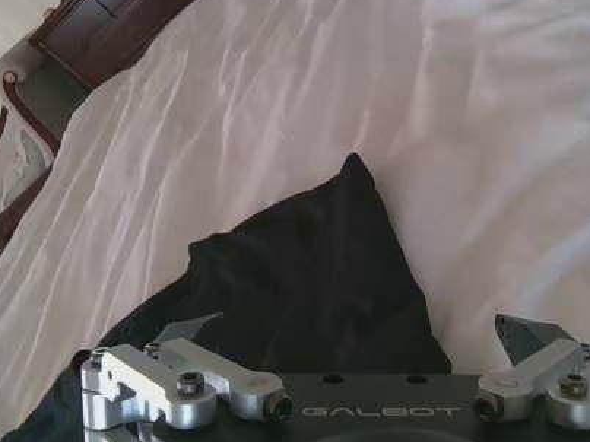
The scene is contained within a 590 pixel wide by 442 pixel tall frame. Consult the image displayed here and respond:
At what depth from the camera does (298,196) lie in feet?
1.434

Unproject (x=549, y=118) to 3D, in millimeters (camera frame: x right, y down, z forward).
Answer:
(142, -57, 309)

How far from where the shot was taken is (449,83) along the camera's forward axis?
16.15 inches

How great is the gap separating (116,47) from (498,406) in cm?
313.9

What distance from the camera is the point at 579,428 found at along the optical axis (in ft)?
0.371

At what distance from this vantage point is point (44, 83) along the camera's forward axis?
9.932ft

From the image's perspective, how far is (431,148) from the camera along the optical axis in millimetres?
376

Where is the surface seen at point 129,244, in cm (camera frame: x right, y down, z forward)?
(-18.2, 2.5, 64.8)

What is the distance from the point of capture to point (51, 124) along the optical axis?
2948 mm

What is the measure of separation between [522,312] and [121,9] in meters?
2.989

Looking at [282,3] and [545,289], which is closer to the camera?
[545,289]

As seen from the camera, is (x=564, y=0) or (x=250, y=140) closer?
(x=564, y=0)

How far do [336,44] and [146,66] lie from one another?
2.784 ft

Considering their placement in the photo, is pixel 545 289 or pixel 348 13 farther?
pixel 348 13

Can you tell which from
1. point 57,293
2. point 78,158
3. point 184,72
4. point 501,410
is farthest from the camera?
point 78,158

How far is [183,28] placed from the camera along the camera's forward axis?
4.377 ft

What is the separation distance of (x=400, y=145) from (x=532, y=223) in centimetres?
14.5

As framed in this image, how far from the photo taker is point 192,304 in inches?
17.71

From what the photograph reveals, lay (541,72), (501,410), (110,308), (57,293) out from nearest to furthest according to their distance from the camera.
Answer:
(501,410) → (541,72) → (110,308) → (57,293)

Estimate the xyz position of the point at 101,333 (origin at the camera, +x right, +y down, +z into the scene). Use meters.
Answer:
(-0.187, 0.109, 0.576)

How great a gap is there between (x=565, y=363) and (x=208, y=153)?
556mm

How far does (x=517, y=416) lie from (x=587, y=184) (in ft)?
0.606

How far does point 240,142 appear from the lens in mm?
606
